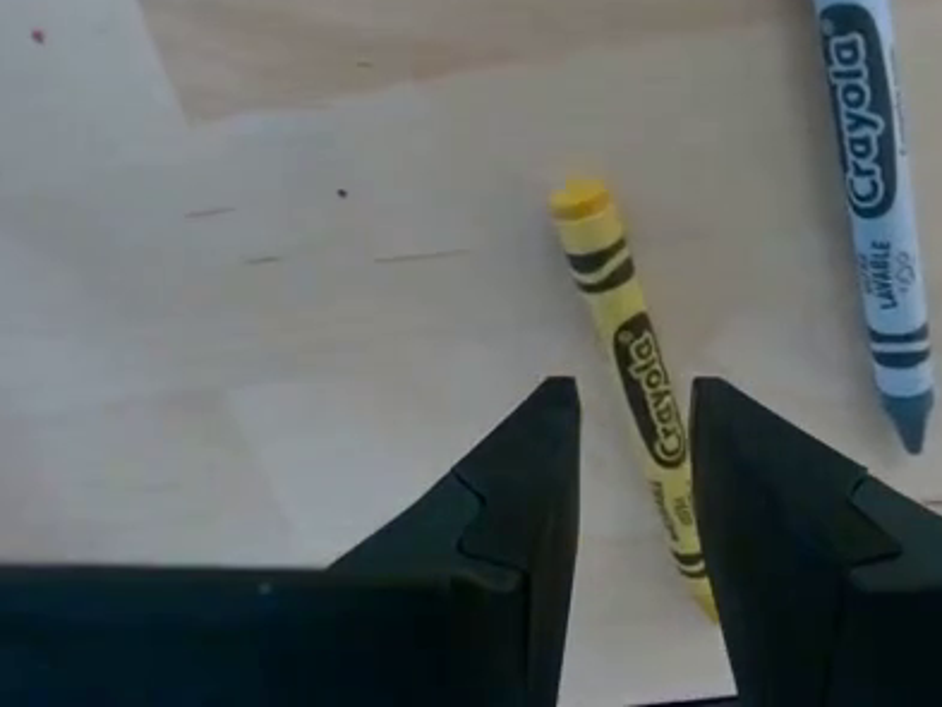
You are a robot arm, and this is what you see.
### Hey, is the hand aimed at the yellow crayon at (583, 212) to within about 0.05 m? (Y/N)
Y.

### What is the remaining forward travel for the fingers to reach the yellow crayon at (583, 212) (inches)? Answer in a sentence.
Looking down the gripper's axis, the fingertips are behind the yellow crayon at (583, 212) by 0.4 in.

